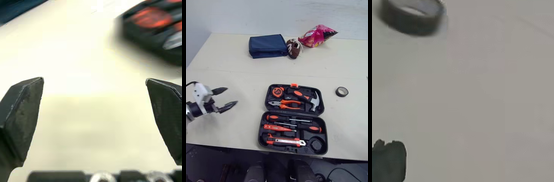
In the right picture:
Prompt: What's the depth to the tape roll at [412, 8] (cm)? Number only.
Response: 30.9

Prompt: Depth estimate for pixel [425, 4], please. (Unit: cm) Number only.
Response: 31.7

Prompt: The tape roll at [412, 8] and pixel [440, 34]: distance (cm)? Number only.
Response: 3.1

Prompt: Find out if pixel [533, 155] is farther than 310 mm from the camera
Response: nope

